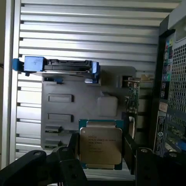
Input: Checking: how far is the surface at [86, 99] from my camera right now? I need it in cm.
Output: 35.1 centimeters
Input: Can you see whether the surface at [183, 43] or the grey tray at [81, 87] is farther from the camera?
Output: the grey tray at [81, 87]
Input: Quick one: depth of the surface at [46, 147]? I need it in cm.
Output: 33.7 centimeters
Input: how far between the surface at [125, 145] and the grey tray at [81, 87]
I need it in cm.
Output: 23.1 centimeters
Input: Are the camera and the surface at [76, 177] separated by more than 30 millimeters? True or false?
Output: true
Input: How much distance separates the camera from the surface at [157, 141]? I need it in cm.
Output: 33.7 centimeters
